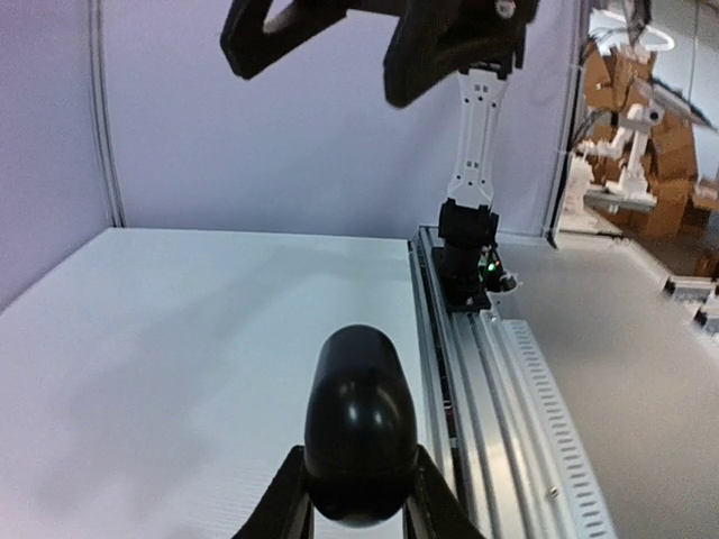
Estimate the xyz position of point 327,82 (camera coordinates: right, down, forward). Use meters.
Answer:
(-0.056, -0.351, 0.684)

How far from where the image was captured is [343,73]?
0.674m

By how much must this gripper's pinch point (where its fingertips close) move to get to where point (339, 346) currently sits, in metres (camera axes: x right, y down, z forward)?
(-0.005, -0.031, 0.005)

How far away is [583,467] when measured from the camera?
0.966ft

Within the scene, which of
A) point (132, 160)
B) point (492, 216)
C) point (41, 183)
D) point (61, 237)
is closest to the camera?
point (492, 216)

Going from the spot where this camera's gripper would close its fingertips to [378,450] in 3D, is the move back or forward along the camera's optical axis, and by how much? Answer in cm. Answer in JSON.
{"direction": "back", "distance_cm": 2.6}

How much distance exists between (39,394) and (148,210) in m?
0.586

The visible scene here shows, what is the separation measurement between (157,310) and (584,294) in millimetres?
700

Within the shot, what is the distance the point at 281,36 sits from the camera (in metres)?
0.110

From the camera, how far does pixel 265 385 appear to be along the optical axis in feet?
1.322

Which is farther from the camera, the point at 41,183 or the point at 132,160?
the point at 132,160

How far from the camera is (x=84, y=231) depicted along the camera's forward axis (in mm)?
723

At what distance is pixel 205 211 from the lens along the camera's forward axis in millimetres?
826

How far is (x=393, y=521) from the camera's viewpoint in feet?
0.872

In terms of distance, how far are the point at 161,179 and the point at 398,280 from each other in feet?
1.951

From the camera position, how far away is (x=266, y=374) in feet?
1.377

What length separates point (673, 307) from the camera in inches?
21.54

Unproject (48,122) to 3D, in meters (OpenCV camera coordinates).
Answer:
(-0.623, -0.284, 0.561)

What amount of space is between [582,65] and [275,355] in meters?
0.774

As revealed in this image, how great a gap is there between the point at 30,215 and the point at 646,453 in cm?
102.4

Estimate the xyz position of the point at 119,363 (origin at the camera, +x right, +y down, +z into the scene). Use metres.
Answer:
(-0.302, 0.127, 0.410)

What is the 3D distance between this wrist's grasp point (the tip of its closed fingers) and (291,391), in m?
0.326

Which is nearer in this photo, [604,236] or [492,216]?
[492,216]

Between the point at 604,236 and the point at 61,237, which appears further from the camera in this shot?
the point at 604,236

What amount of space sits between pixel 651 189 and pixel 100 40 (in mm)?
4249

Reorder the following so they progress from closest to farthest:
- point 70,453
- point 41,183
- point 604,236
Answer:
point 70,453 < point 41,183 < point 604,236

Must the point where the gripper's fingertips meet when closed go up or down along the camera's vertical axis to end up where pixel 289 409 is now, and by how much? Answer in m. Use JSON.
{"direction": "down", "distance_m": 0.100}
